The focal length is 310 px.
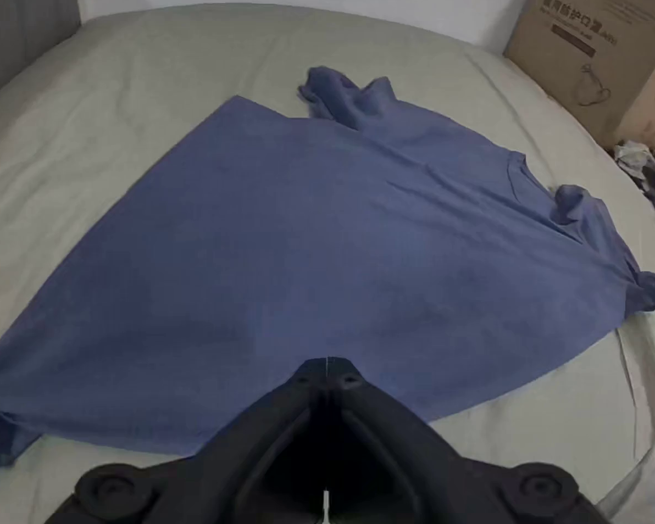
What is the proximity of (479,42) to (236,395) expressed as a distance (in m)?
1.282

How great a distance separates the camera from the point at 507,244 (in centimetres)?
28.3

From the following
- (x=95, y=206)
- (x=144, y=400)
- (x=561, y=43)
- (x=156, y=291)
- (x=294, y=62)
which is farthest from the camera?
(x=561, y=43)

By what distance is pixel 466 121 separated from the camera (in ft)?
1.410

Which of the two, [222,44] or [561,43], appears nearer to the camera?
[222,44]

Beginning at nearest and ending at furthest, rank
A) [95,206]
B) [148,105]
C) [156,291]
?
[156,291]
[95,206]
[148,105]

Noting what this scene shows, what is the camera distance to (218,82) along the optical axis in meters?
0.371

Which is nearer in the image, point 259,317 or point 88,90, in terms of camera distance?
point 259,317

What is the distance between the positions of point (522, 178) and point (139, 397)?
47.2 centimetres

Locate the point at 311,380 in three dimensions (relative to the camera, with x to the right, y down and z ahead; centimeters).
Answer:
(-0.5, 3.8, 9.6)

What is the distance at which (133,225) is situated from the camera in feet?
0.735

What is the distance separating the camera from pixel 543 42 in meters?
0.704

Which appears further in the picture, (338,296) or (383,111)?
(383,111)

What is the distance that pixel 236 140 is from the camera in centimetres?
30.2

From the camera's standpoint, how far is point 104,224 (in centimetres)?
21.8

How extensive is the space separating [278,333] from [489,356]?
6.50 inches

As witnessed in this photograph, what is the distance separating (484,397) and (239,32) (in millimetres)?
721

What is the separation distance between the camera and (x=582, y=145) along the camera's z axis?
1.750 feet

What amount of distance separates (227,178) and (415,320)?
20.4cm

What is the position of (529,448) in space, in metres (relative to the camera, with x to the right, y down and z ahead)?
(0.160, 0.154, 0.189)

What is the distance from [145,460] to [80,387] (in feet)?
0.205

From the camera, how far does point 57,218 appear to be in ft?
0.697

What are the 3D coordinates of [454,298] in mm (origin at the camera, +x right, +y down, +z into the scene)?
(104, 31, 244)
